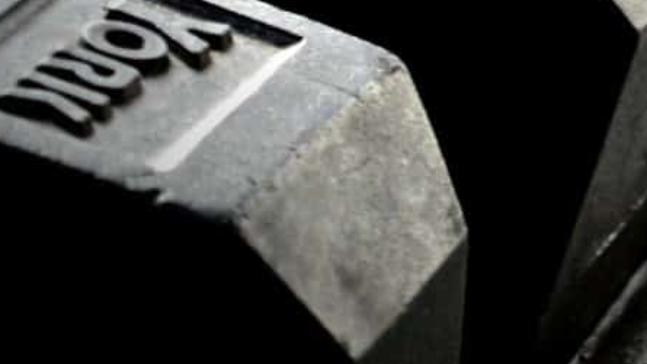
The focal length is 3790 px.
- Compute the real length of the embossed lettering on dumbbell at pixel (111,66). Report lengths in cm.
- ~6.1 centimeters
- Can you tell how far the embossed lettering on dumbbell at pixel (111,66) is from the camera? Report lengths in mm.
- ~957 millimeters
